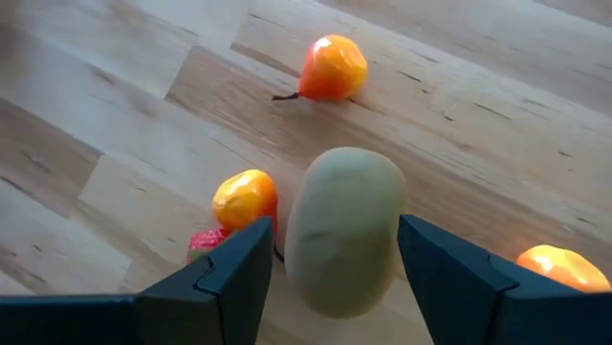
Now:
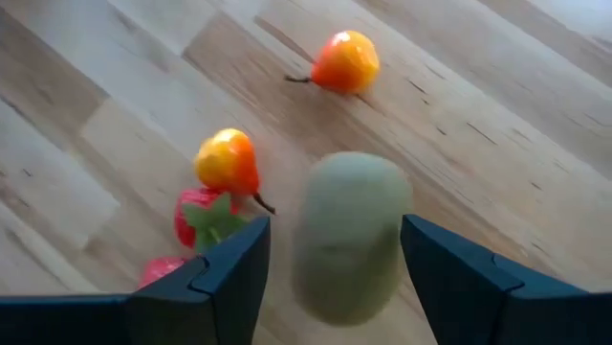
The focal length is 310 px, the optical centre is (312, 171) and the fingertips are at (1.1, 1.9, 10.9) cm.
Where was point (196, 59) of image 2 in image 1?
[180, 99]
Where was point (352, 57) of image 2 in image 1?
[336, 62]
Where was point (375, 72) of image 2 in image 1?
[363, 72]
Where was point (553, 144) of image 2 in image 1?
[573, 105]
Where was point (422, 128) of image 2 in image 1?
[425, 119]
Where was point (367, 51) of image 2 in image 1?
[351, 52]
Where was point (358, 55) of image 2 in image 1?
[342, 58]
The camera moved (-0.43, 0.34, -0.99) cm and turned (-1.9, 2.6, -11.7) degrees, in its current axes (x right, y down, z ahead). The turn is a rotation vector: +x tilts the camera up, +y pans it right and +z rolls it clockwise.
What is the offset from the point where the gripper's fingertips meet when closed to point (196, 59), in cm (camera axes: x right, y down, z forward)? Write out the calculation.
In image 1: (180, 99)
Lens distortion: small
Corrected for the turn = (180, 99) rotated by (1.9, -2.6, 11.7) degrees = (181, 59)
Shift in x = 181 - 196 = -15 px
Pixels from centre = 181 - 312 = -131 px
Depth = (focal length · move right - pixels from centre · move ahead) / shift = (310 · (-0.43) - (-131) · (-0.99)) / (-15) = (-133.3 - 129.69) / (-15) = -262.99 / (-15) = 17.5 cm
Right of the camera = (x - centre x) · depth / focal length = (196 - 312) · 17.5 / 310 = -6.5 cm
Down from the camera = (y - centre y) · depth / focal length = (59 - 171) · 17.5 / 310 = -6.3 cm
From the fingertips = (right, down, depth) - fingertips = (-6.5, -6.3, 17.5) - (1.1, 1.9, 10.9) = (-7.6, -8.2, 6.6) cm
Between the fingers? no
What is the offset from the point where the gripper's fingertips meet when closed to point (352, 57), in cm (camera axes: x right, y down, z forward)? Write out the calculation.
In image 1: (336, 62)
Lens distortion: small
Corrected for the turn = (336, 62) rotated by (1.9, -2.6, 11.7) degrees = (345, 57)
Shift in x = 345 - 352 = -7 px, too small to triangulate
Depth by eye ≈ 15.1 cm
Right of the camera = (x - centre x) · depth / focal length = (352 - 312) · 15.1 / 310 = 1.9 cm
Down from the camera = (y - centre y) · depth / focal length = (57 - 171) · 15.1 / 310 = -5.6 cm
From the fingertips = (right, down, depth) - fingertips = (1.9, -5.6, 15.1) - (1.1, 1.9, 10.9) = (0.8, -7.5, 4.2) cm
Between the fingers? no
